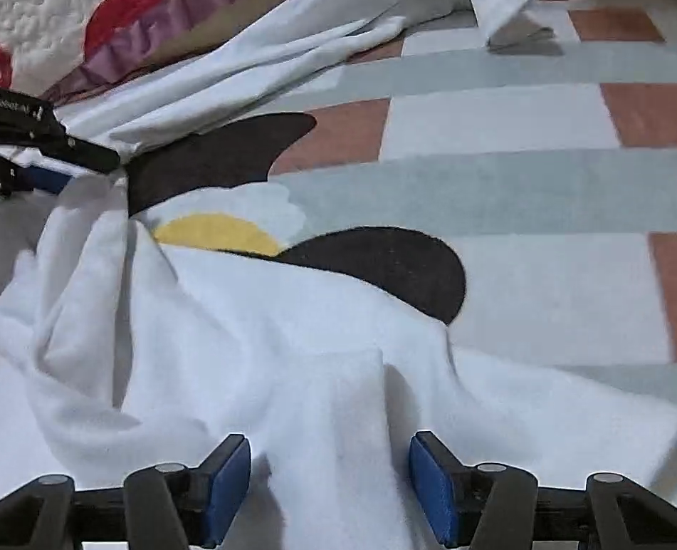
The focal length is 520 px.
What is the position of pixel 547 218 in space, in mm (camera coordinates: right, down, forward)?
(91, -26, 218)

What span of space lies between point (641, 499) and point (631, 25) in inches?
16.20

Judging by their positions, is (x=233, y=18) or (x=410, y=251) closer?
(x=410, y=251)

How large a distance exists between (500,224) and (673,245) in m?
0.078

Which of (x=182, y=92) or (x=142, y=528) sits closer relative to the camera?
(x=142, y=528)

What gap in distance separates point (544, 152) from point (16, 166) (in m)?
0.333

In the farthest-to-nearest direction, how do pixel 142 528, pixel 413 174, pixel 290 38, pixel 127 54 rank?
pixel 127 54 → pixel 290 38 → pixel 413 174 → pixel 142 528

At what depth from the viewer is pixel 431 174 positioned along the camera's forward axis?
10.20 inches

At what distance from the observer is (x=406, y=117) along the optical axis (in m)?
0.305

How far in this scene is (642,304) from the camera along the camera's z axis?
178 mm

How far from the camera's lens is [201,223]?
28.8cm

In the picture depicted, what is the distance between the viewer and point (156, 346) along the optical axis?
22.2cm

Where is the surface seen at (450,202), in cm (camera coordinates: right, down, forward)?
(5.2, -3.4, 24.1)

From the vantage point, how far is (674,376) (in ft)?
0.508

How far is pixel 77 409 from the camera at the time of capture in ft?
0.567

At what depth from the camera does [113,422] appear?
17.1 cm

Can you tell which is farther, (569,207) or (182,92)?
(182,92)

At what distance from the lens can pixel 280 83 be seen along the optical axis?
1.286 ft

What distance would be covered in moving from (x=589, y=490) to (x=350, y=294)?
0.436 ft

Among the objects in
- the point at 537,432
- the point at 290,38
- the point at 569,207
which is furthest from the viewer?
the point at 290,38

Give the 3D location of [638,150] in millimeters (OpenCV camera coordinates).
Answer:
(153, -67, 236)

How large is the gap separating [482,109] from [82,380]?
25.5 cm
